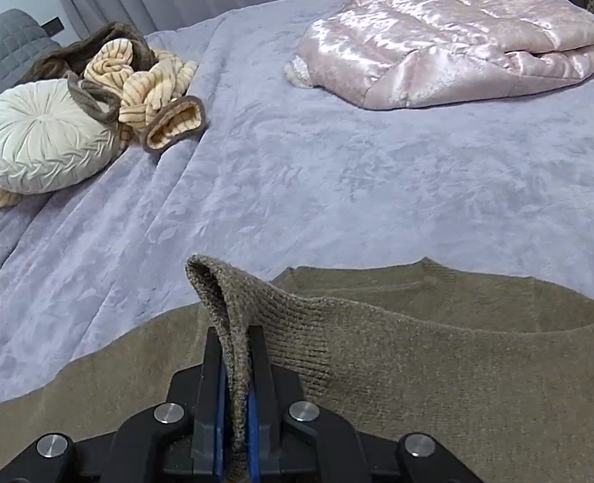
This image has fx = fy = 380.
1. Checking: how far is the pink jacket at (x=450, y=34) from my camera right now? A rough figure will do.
0.50 meters.
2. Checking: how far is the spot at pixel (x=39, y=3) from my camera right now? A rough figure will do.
1.32 meters.
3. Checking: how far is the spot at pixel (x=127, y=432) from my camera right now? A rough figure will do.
0.07 meters.
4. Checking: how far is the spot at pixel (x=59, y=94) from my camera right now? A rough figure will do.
0.68 meters.
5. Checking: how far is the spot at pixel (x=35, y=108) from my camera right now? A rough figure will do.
0.63 meters.
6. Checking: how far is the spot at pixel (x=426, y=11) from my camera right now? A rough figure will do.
0.64 meters.
